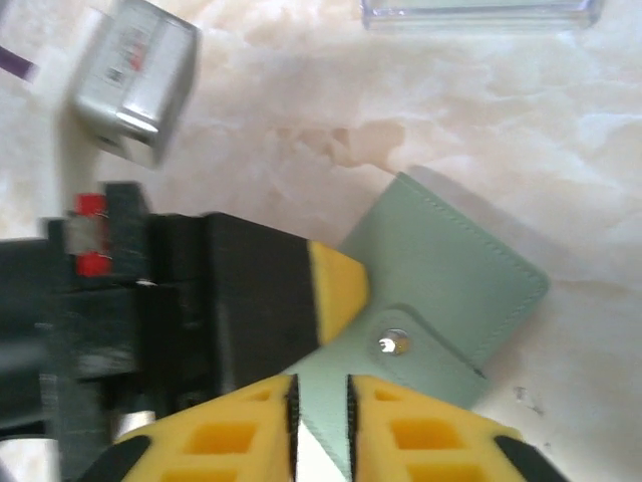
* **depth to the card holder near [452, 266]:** 15.2 centimeters
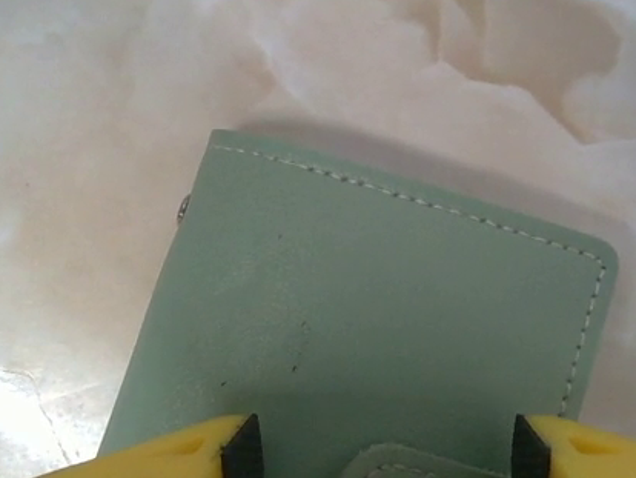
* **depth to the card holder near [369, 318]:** 10.4 centimeters
